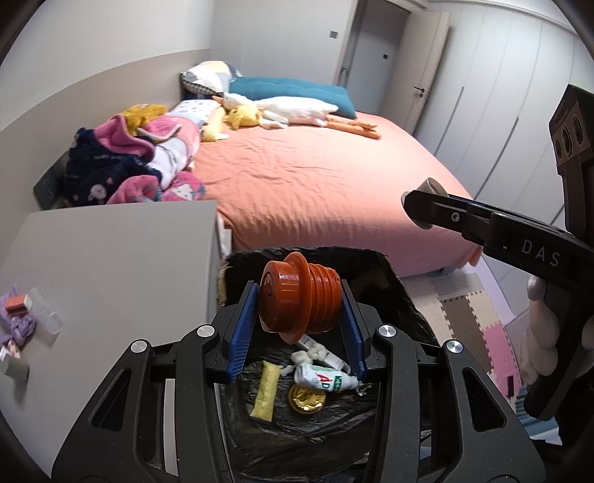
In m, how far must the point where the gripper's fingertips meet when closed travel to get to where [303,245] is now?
0.713

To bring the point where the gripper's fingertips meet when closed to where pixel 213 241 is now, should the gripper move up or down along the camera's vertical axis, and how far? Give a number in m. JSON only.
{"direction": "up", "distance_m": 0.028}

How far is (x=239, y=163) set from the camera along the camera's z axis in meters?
0.945

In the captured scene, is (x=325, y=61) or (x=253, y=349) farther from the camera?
(x=325, y=61)

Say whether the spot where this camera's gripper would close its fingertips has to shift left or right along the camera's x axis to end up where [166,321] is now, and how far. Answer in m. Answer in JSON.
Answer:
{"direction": "left", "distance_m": 0.140}

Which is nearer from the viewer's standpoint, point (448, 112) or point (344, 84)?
point (448, 112)

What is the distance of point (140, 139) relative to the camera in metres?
0.399

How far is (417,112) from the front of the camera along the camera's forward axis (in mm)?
2046

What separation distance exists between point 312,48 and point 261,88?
1.301m

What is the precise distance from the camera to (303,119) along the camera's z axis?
4.420ft

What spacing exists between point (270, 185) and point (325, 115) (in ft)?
2.848

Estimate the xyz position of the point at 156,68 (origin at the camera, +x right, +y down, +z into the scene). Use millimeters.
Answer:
(-741, -873, 773)

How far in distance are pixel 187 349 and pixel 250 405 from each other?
443 mm

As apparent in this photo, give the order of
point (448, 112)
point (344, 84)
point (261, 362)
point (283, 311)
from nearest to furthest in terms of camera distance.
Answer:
point (283, 311), point (261, 362), point (448, 112), point (344, 84)

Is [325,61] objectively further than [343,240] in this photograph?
Yes

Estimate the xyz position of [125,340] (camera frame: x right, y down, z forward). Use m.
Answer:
(-0.184, 0.111, 0.172)

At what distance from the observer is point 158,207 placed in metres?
0.310

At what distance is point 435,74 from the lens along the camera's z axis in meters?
1.658

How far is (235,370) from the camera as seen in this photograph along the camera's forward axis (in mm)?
67

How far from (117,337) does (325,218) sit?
2.432 feet

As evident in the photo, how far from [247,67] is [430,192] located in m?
2.794

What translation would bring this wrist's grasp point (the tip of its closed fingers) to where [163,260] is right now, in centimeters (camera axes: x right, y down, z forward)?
(-16.9, -0.4, 12.1)

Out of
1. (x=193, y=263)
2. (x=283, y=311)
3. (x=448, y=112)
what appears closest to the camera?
(x=283, y=311)

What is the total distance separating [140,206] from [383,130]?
182.4 cm

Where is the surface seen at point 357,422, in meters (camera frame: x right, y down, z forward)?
(0.124, 0.388, 0.348)

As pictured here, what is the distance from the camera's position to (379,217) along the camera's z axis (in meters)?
0.885

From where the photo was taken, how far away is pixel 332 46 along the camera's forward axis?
202.6 centimetres
